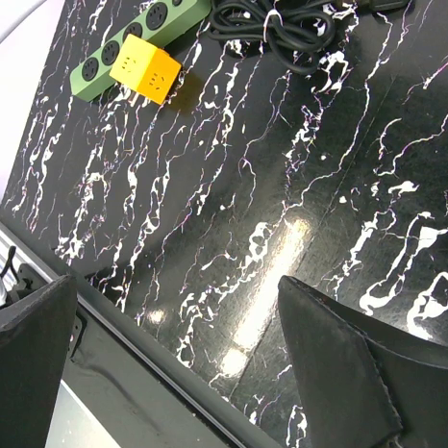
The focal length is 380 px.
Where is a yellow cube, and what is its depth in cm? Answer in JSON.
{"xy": [143, 66], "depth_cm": 46.5}
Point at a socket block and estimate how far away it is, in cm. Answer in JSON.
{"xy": [167, 19], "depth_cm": 48.5}
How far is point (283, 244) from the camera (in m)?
0.404
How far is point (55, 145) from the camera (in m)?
0.657
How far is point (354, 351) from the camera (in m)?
0.083
